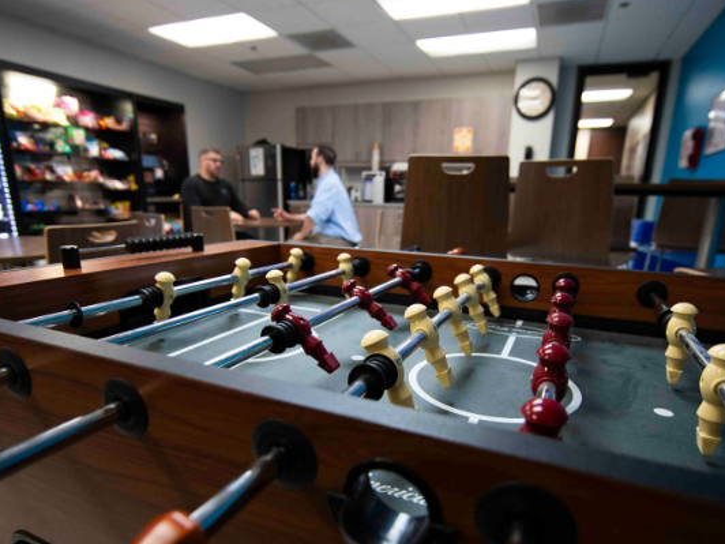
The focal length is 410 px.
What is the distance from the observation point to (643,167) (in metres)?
4.70

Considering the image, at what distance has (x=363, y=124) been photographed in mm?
5520

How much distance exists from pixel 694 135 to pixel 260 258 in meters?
4.08

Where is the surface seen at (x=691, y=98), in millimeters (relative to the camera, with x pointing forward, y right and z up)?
(3755, 3143, 1653)

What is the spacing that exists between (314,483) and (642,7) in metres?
4.24

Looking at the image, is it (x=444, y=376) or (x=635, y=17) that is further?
(x=635, y=17)

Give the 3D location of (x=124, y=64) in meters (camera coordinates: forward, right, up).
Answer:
(4.55, -2.63, 2.30)

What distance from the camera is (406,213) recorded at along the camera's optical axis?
1953 millimetres

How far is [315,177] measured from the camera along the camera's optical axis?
5.91 meters

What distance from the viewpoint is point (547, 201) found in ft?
6.75

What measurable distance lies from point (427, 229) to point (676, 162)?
3.70 m

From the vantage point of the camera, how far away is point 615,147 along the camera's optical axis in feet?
28.3

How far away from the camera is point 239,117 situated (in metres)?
6.29

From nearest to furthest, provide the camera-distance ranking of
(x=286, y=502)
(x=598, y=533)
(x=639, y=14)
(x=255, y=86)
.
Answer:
(x=598, y=533) → (x=286, y=502) → (x=639, y=14) → (x=255, y=86)

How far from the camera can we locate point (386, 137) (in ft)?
17.8

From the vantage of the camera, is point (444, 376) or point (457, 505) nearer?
point (457, 505)

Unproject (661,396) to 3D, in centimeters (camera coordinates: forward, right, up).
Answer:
(56, 42, -17)

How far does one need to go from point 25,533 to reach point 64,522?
0.09 metres

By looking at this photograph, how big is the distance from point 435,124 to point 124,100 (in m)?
3.57

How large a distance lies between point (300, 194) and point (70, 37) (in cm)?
285

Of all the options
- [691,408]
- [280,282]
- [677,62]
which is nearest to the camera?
[691,408]

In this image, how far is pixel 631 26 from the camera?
11.4 ft

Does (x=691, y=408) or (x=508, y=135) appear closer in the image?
(x=691, y=408)
